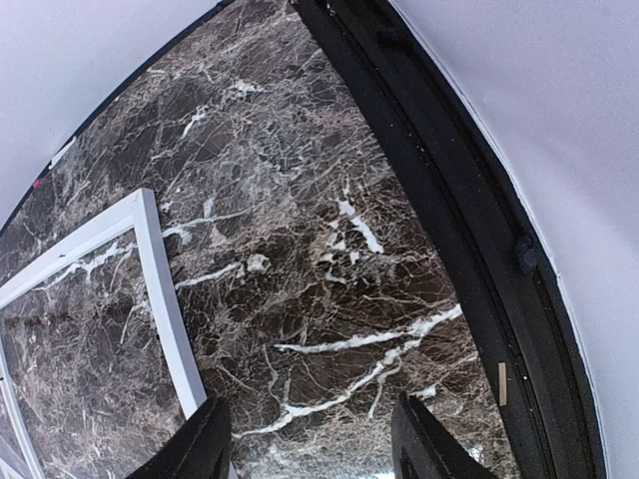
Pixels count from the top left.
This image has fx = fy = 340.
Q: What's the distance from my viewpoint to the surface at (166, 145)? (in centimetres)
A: About 25.5 centimetres.
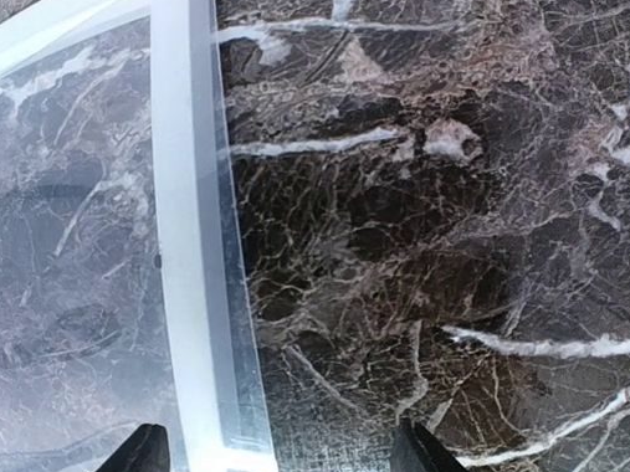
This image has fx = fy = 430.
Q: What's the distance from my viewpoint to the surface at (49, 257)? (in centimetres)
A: About 16.0 centimetres.
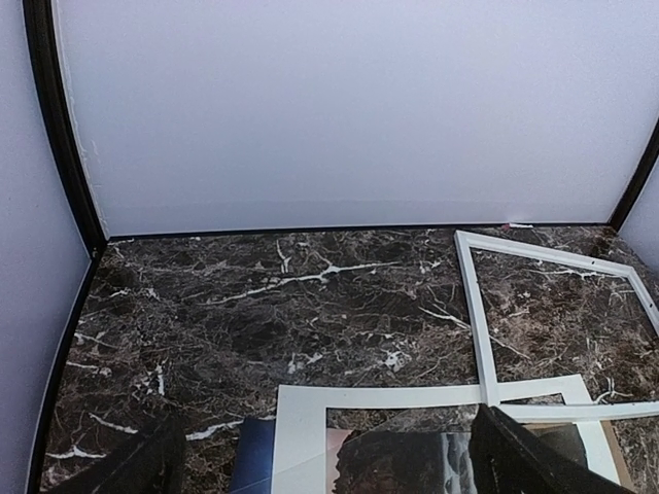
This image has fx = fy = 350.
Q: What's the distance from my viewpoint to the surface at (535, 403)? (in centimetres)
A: About 34.4 centimetres.
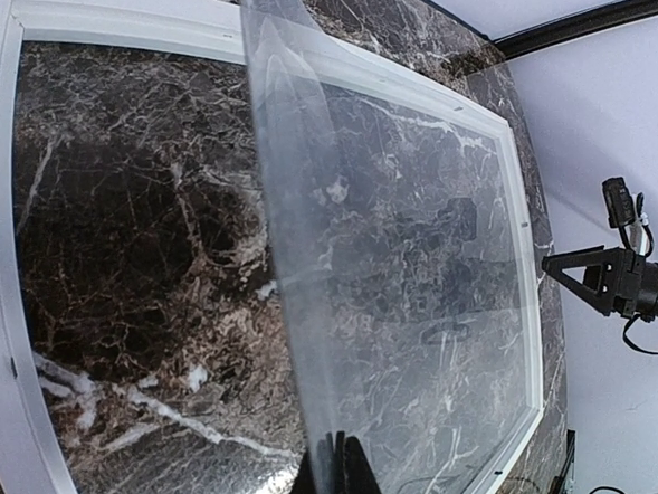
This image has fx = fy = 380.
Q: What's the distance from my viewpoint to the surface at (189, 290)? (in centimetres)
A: About 12.7 centimetres.
